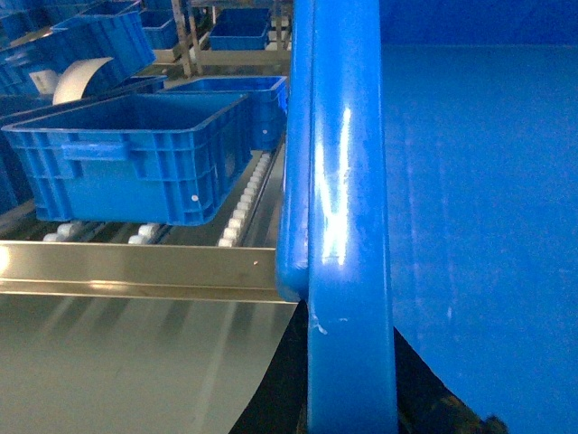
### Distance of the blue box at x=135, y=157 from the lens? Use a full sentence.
From the lens, the blue box at x=135, y=157 is about 564 millimetres away.

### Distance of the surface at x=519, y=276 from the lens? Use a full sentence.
From the lens, the surface at x=519, y=276 is about 223 millimetres away.

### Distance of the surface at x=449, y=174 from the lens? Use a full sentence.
From the lens, the surface at x=449, y=174 is about 242 millimetres away.

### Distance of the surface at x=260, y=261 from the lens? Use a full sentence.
From the lens, the surface at x=260, y=261 is about 532 millimetres away.

